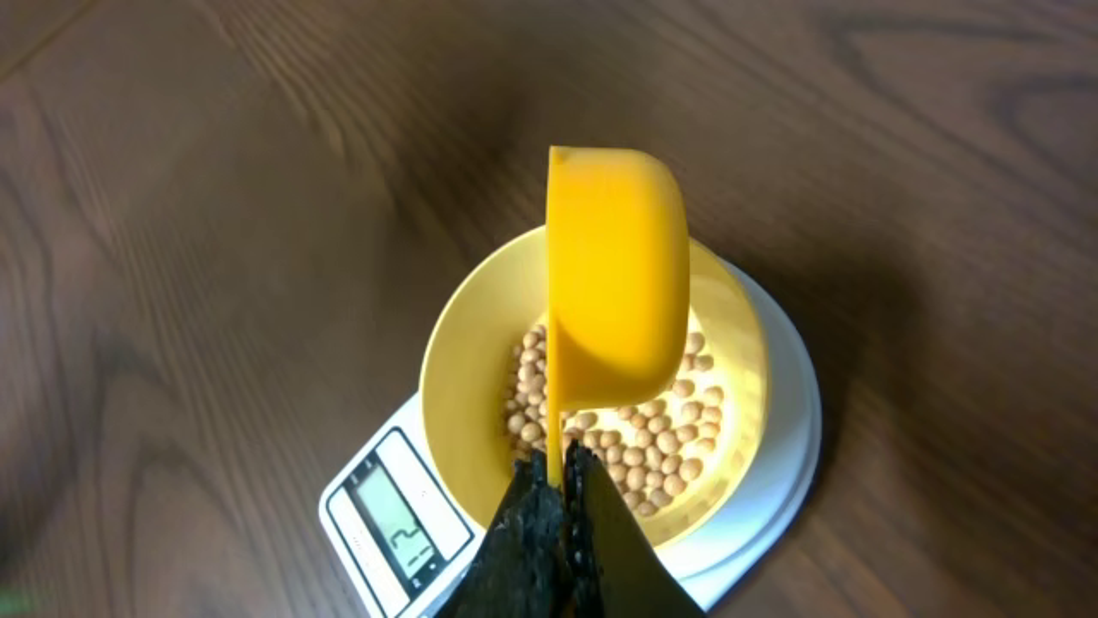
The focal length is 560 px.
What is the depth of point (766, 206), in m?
0.282
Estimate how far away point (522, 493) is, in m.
0.079
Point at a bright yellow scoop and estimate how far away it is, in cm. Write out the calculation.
Position in the image: (615, 217)
Opposite edges: (549, 317), (687, 317)
Size in the image = 687 - 549 = 138 px
True size: about 2.7 cm
Distance from the camera = focal length * true size / size in the image = 560 * 2.7 / 138 = 11.0 cm
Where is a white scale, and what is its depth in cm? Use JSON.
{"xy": [405, 538], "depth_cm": 25.1}
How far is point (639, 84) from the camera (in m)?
0.340
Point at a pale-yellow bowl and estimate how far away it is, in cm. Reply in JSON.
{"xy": [498, 302], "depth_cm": 22.5}
